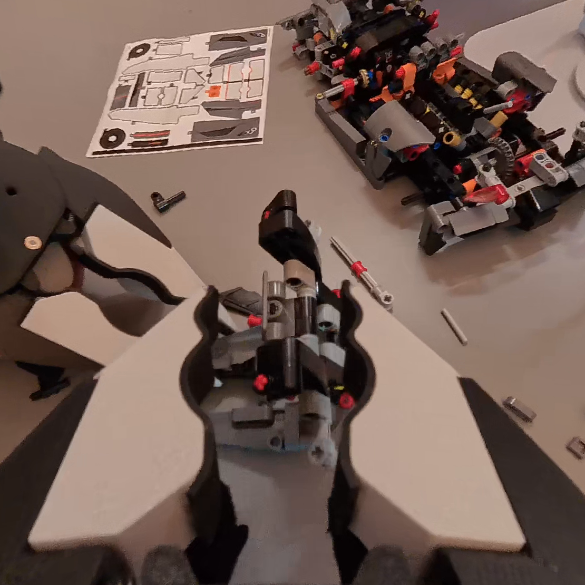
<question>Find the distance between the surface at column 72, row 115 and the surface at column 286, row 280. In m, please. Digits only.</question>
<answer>0.346</answer>
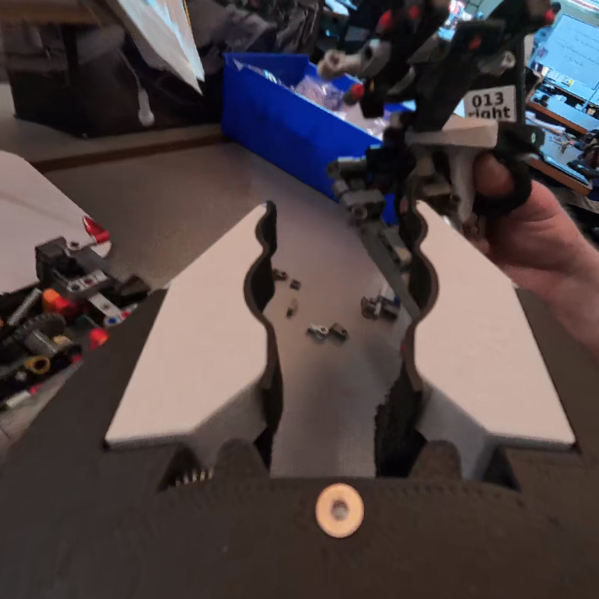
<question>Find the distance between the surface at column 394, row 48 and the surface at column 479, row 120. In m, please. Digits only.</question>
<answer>0.089</answer>
